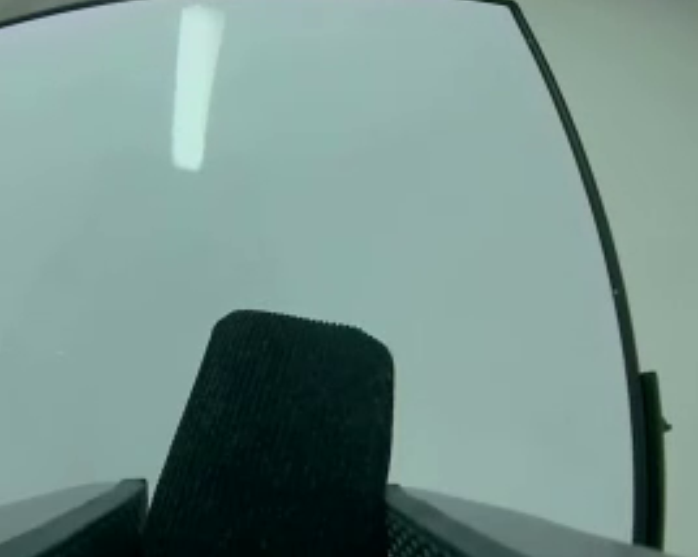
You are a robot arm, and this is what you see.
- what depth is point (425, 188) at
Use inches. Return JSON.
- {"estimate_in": 16.9}
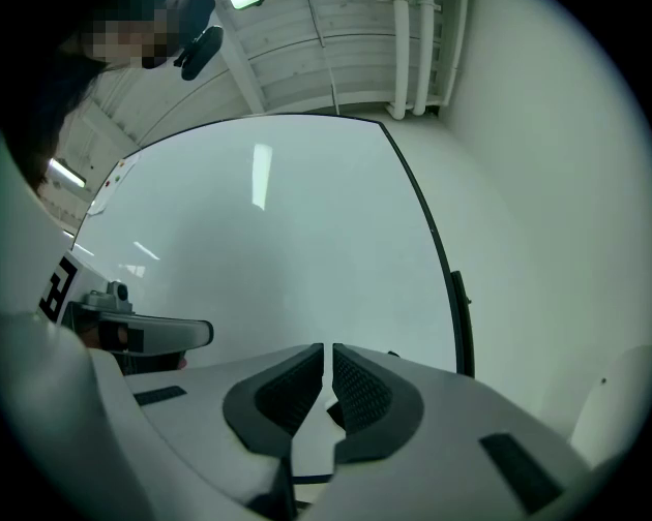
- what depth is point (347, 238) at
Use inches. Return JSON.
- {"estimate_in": 10.2}
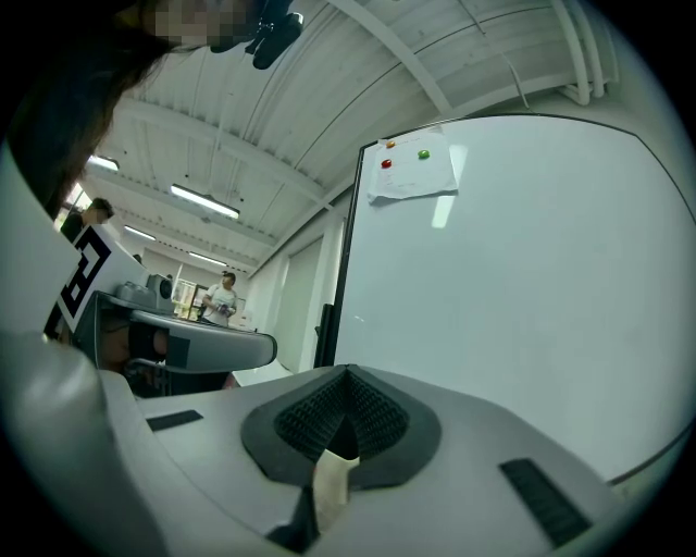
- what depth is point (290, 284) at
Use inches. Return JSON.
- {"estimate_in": 120.0}
